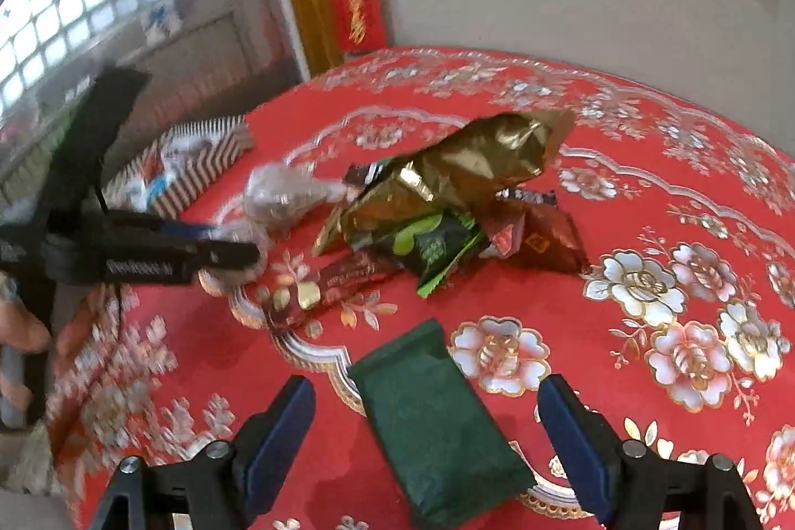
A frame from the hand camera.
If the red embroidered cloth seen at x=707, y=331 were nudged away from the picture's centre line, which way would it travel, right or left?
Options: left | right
right
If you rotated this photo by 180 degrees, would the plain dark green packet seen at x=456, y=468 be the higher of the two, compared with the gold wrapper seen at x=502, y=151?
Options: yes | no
yes
